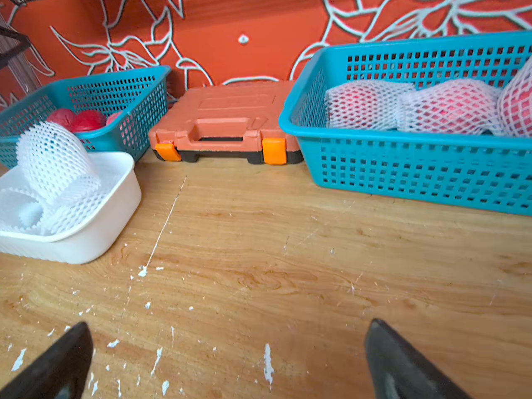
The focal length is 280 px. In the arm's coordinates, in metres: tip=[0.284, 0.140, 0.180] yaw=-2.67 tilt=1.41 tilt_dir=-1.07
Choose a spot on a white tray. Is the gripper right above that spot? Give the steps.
White tray: at (78, 245)
Going straight down, the gripper lands: below the picture
Offset right in the picture ≈ -0.218 m
Offset up in the picture ≈ 0.185 m
Picture right, in the arm's axes = (cos(yaw), sin(yaw)) = (cos(-2.67), sin(-2.67)) = (-0.891, -0.454)
Picture up, in the arm's axes = (-sin(yaw), cos(yaw)) = (0.454, -0.891)
Move = offset right × picture right + offset up × picture up = -0.218 × (-0.891, -0.454) + 0.185 × (0.454, -0.891) = (0.278, -0.066) m
Target = tip + move = (0.284, 0.140) + (0.278, -0.066) = (0.562, 0.074) m
Length of the move = √(0.278² + (-0.066)²) = 0.286 m
Lined up (within 0.02 m)? 0.286 ≥ 0.02, so no
